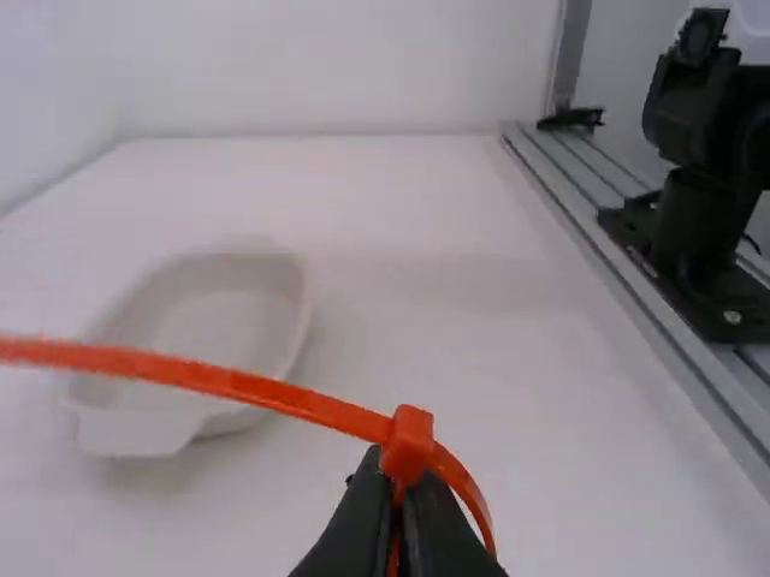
1. Quick check: fingertips to the white dish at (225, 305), along the approach axis, how far?
a. 0.143 meters b. 0.279 meters c. 0.037 meters d. 0.073 meters
b
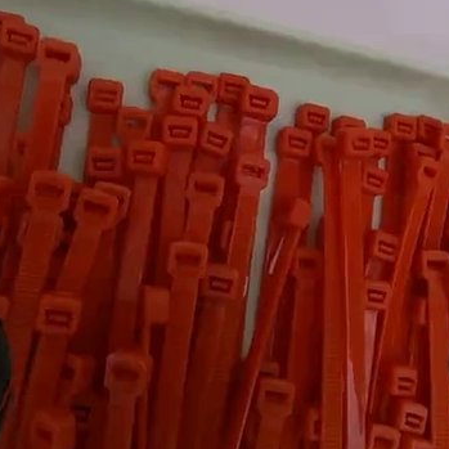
2. Quick check: fingertips to the pale shallow tray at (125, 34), along the approach axis, how far?
a. 0.072 meters b. 0.007 meters c. 0.016 meters d. 0.034 meters
a
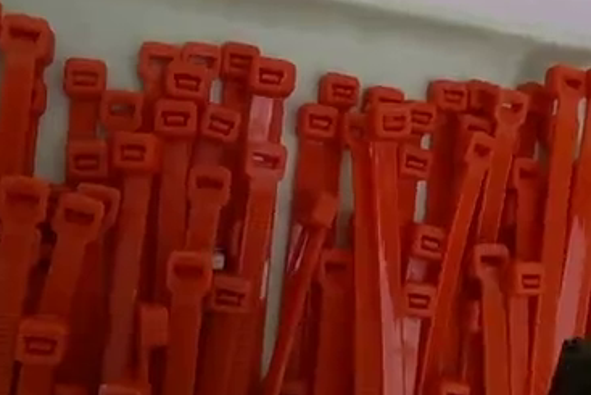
3. Quick check: fingertips to the pale shallow tray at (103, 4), along the approach axis, how far?
a. 0.076 meters b. 0.257 meters c. 0.140 meters
a
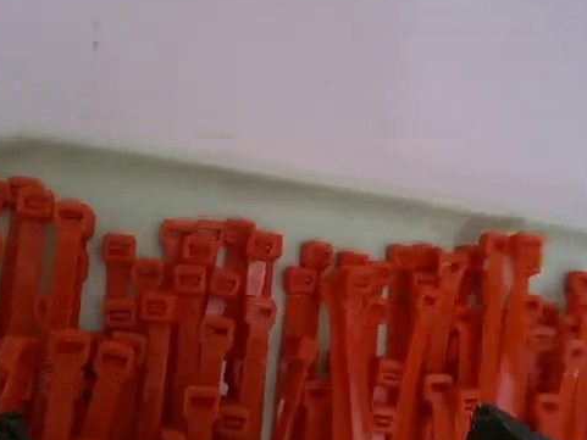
4. Quick check: fingertips to the pale shallow tray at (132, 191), along the approach axis, how far?
a. 0.037 meters b. 0.067 meters c. 0.122 meters
b
